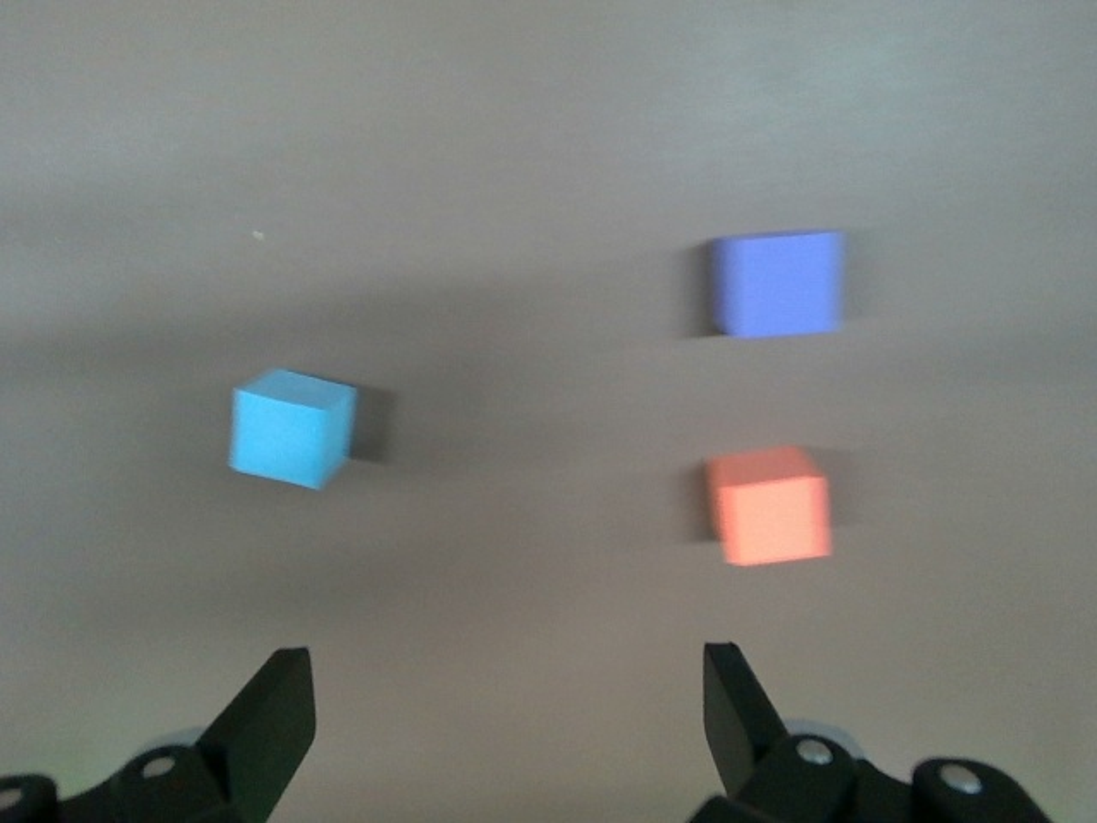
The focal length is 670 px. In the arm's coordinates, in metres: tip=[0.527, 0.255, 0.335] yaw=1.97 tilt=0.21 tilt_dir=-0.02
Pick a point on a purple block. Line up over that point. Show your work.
Purple block: at (780, 283)
Spot straight below the gripper: (572, 356)
Offset right in the picture ≈ 0.130 m
Offset up in the picture ≈ 0.060 m
Picture right, in the arm's axes = (cos(yaw), sin(yaw)) = (cos(1.97), sin(1.97)) = (-0.389, 0.921)
Picture up, in the arm's axes = (-sin(yaw), cos(yaw)) = (-0.921, -0.389)
Move = offset right × picture right + offset up × picture up = 0.130 × (-0.389, 0.921) + 0.060 × (-0.921, -0.389) = (-0.106, 0.096) m
Goal = tip + move = (0.527, 0.255) + (-0.106, 0.096) = (0.421, 0.351) m
Distance to move = √((-0.106)² + 0.096²) = 0.143 m
Lined up already (within 0.02 m)? 0.143 ≥ 0.02, so no
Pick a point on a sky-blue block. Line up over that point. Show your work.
Sky-blue block: at (293, 431)
Spot straight below the gripper: (572, 356)
Offset right in the picture ≈ -0.188 m
Offset up in the picture ≈ -0.038 m
Picture right, in the arm's axes = (cos(yaw), sin(yaw)) = (cos(1.97), sin(1.97)) = (-0.389, 0.921)
Picture up, in the arm's axes = (-sin(yaw), cos(yaw)) = (-0.921, -0.389)
Move = offset right × picture right + offset up × picture up = -0.188 × (-0.389, 0.921) + (-0.038) × (-0.921, -0.389) = (0.108, -0.158) m
Goal = tip + move = (0.527, 0.255) + (0.108, -0.158) = (0.635, 0.097) m
Distance to move = √(0.108² + (-0.158)²) = 0.191 m
Lined up already (within 0.02 m)? 0.191 ≥ 0.02, so no
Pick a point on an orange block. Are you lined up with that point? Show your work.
Orange block: at (772, 508)
Spot straight below the gripper: (572, 356)
Offset right in the picture ≈ 0.138 m
Offset up in the picture ≈ -0.091 m
Picture right, in the arm's axes = (cos(yaw), sin(yaw)) = (cos(1.97), sin(1.97)) = (-0.389, 0.921)
Picture up, in the arm's axes = (-sin(yaw), cos(yaw)) = (-0.921, -0.389)
Move = offset right × picture right + offset up × picture up = 0.138 × (-0.389, 0.921) + (-0.091) × (-0.921, -0.389) = (0.030, 0.162) m
Goal = tip + move = (0.527, 0.255) + (0.030, 0.162) = (0.557, 0.417) m
Distance to move = √(0.030² + 0.162²) = 0.165 m
Lined up (within 0.02 m)? 0.165 ≥ 0.02, so no
